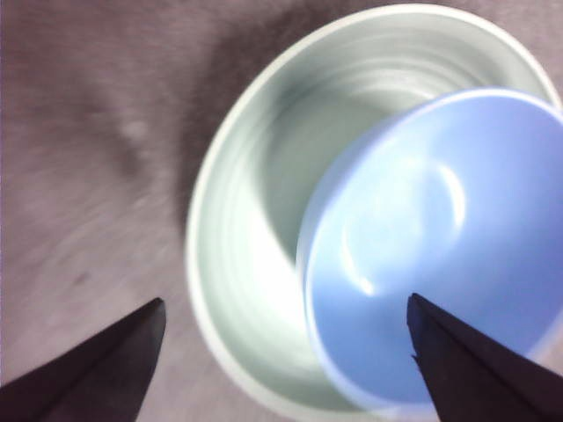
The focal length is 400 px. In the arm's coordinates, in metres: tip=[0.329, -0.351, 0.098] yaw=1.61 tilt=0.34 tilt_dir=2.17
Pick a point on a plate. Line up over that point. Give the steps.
Plate: at (237, 265)
Spot straight below the gripper: (250, 252)
Gap right in the image ≈ -0.006 m
Gap up in the image ≈ -0.005 m
Image right, in the arm's axes = (cos(yaw), sin(yaw)) = (cos(1.61), sin(1.61)) = (-0.039, 0.999)
Image up, in the arm's axes = (-sin(yaw), cos(yaw)) = (-0.999, -0.039)
Move = gap right · image right + gap up · image up = -0.006 · (-0.039, 0.999) + (-0.005) · (-0.999, -0.039) = (0.005, -0.006) m
Goal = tip + move = (0.329, -0.351) + (0.005, -0.006) = (0.334, -0.357) m
Length of the move = √(0.005² + (-0.006)²) = 0.008 m
Lined up before the move (within 0.02 m)? 0.008 < 0.02, so yes
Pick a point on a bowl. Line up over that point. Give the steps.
Bowl: at (439, 245)
Spot straight below the gripper: (250, 252)
Gap right in the image ≈ 0.099 m
Gap up in the image ≈ -0.004 m
Image right, in the arm's axes = (cos(yaw), sin(yaw)) = (cos(1.61), sin(1.61)) = (-0.039, 0.999)
Image up, in the arm's axes = (-sin(yaw), cos(yaw)) = (-0.999, -0.039)
Move = gap right · image right + gap up · image up = 0.099 · (-0.039, 0.999) + (-0.004) · (-0.999, -0.039) = (0.000, 0.099) m
Goal = tip + move = (0.329, -0.351) + (0.000, 0.099) = (0.329, -0.252) m
Length of the move = √(0.000² + 0.099²) = 0.099 m
Lined up before the move (within 0.02 m)? 0.099 ≥ 0.02, so no
